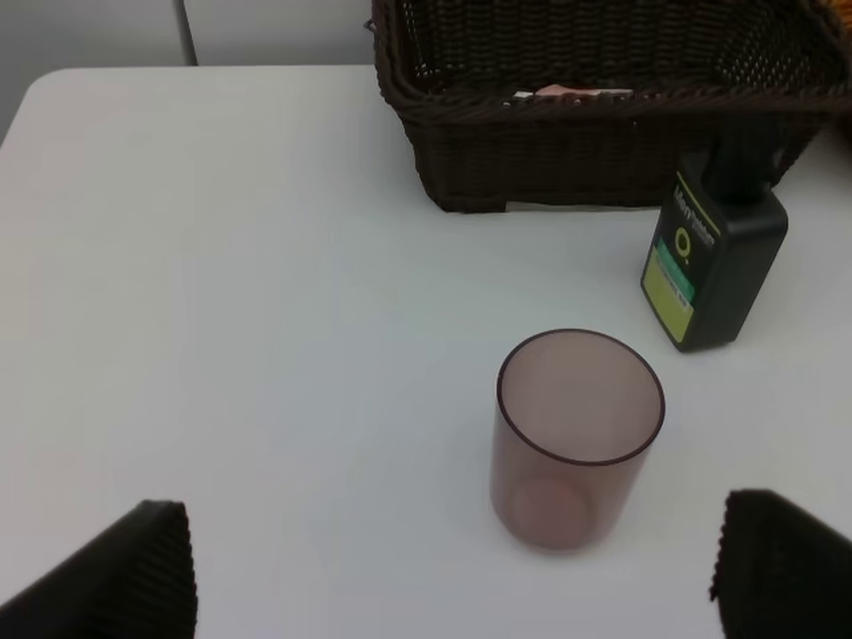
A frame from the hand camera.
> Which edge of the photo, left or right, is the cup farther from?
left
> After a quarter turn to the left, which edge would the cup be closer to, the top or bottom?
top
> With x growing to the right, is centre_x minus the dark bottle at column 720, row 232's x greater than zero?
no
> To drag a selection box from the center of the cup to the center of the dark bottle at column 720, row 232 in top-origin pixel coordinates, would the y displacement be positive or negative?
negative
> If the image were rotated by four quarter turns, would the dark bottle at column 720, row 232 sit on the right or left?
right
